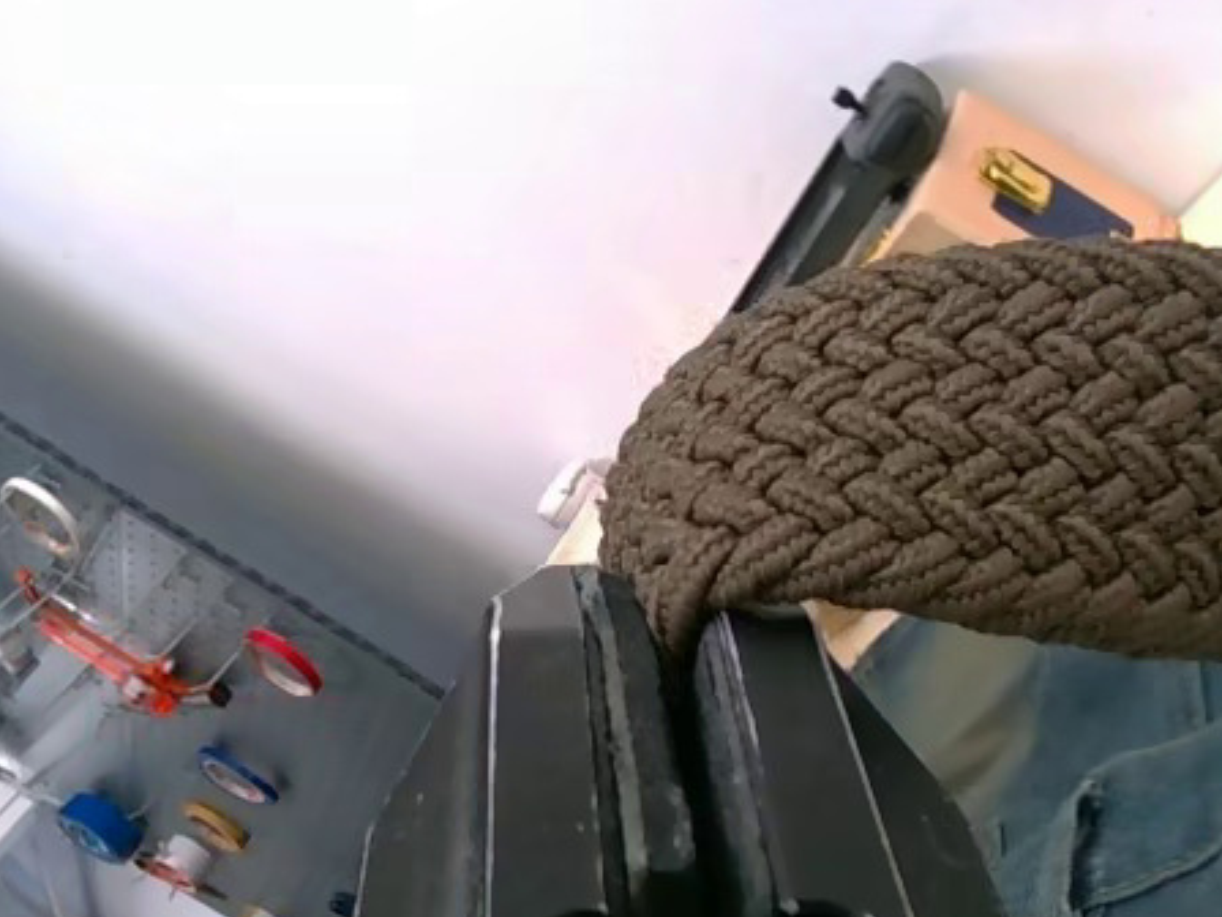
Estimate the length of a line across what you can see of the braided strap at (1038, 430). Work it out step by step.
Actual size ≈ 3.0 cm
Endpoints: (1029, 635), (1048, 243)
Apparent size = √((1048 − 1029)² + (635 − 243)²) = 392 px
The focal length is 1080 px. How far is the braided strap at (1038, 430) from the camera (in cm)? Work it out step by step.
Distance from the camera = focal length × actual size ÷ apparent size = 1080 × 3.0 ÷ 392 = 8.3 cm
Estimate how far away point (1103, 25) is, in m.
0.527
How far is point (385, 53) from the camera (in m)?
0.711
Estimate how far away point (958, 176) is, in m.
0.535
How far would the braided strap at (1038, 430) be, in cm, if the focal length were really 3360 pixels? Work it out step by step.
Distance from the camera = focal length × actual size ÷ apparent size = 3360 × 3.0 ÷ 392 = 25.7 cm
